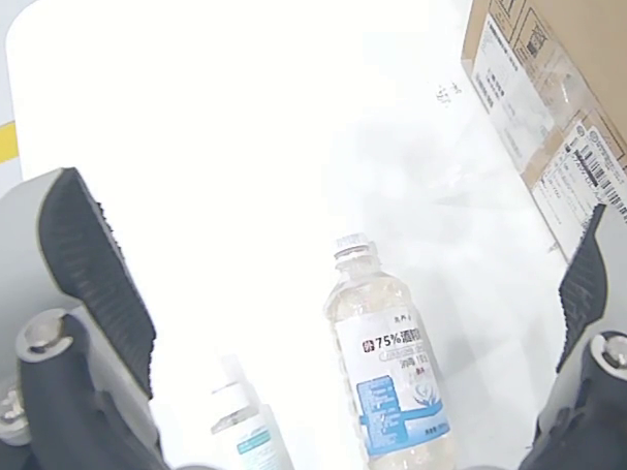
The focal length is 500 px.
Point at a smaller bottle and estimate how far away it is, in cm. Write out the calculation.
Position in the image: (245, 432)
Endpoints: (218, 445), (274, 424)
Size in pixels = √((274 - 218)² + (445 - 424)²) = 60 px
True size ≈ 4.3 cm
Depth = focal length · true size / size in pixels = 500 · 4.3 / 60 = 35.8 cm
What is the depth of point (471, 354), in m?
0.39
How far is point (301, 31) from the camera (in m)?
0.50
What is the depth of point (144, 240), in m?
0.44
